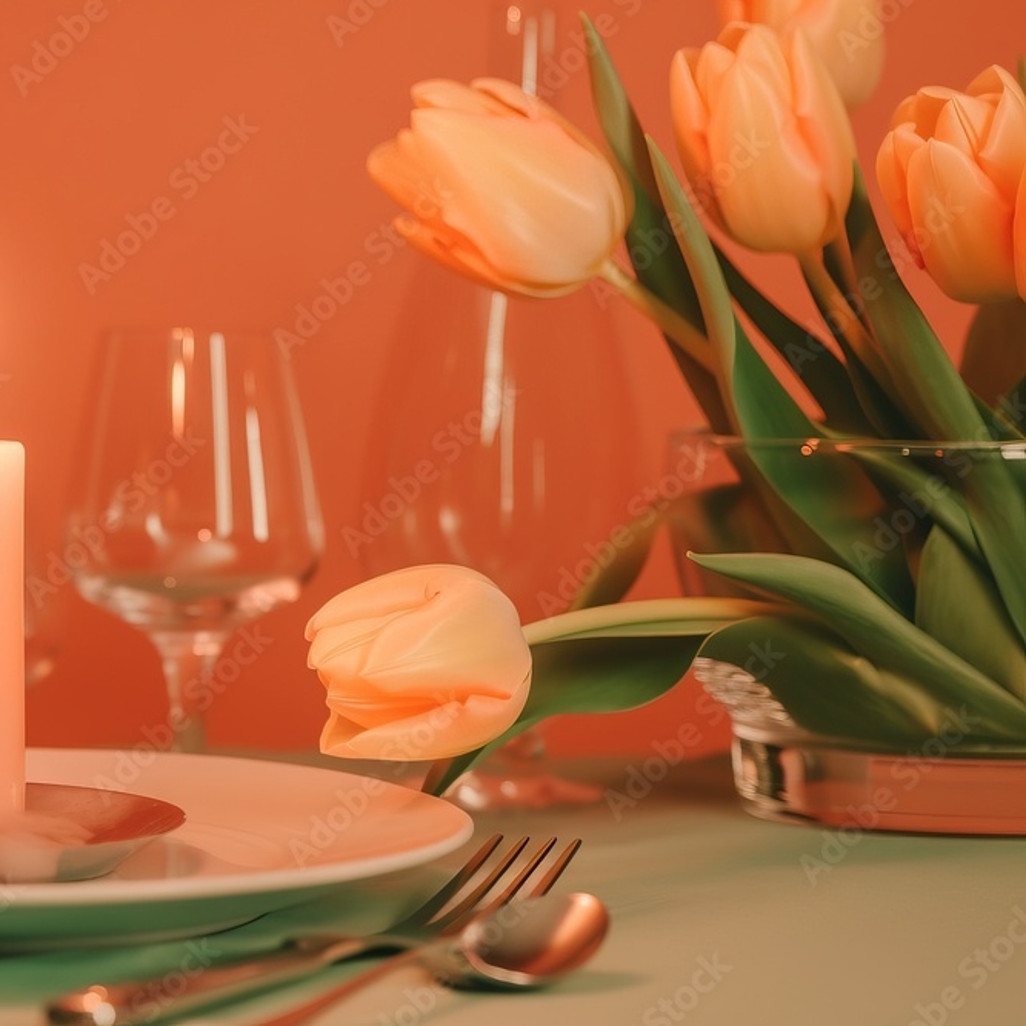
Prompt: How far from the camera would you say the spoon bowl at <525, 943> is (cm)?
Response: 62.4 cm

Prompt: If I'm looking through this camera, how far away is the green tulip leaf at <769, 413> (cm)?
Response: 82.5 cm

Prompt: In this picture, how far from the camera is the spot at pixel <554, 257> (cm)?
Response: 77.1 cm

Prompt: From this vantage point, how far off is the spot at pixel <996, 677> (cm)?
Response: 79.6 cm

Prompt: how far away is the spot at pixel <711, 506> from the camera in this shot
Measure in cm.
Response: 84.8 cm

Prompt: In the actual world, the green tulip leaf at <769, 413> is how far from the spoon bowl at <525, 943> (cm)?
Response: 26.3 cm

